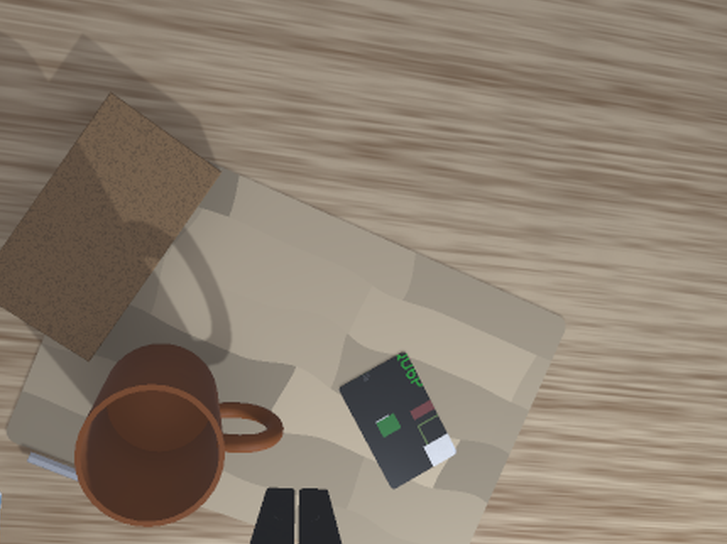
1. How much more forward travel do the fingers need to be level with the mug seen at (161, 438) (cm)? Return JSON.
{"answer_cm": 31.7}
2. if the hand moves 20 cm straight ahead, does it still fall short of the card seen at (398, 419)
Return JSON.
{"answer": true}
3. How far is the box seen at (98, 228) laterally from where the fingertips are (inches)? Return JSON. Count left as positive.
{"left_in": 4.9}
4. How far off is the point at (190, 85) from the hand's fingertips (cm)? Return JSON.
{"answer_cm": 37.1}
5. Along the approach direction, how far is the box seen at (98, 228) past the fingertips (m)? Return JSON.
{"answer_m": 0.311}
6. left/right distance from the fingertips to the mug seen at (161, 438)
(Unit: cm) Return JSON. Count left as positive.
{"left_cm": 9.3}
